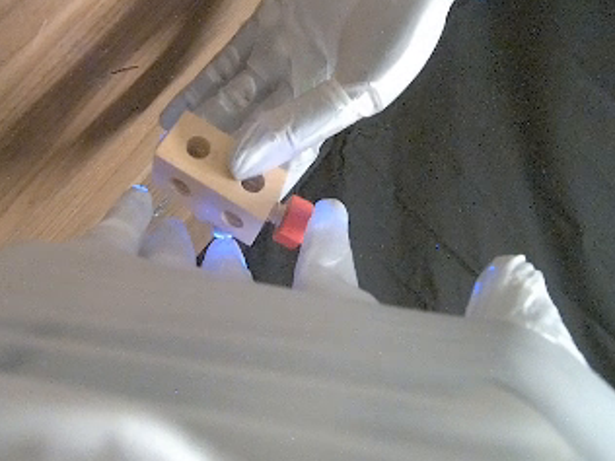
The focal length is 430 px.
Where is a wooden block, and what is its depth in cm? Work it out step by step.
Pixel: (197, 148)
Opposite edges: (160, 143), (268, 211)
Size in pixels = √((268 - 160)² + (211 - 143)²) = 128 px
Actual size ≈ 6.6 cm
Depth = focal length · actual size / size in pixels = 430 · 6.6 / 128 = 22.2 cm
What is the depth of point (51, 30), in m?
0.21
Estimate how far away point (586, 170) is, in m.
0.74
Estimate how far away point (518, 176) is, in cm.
73.9
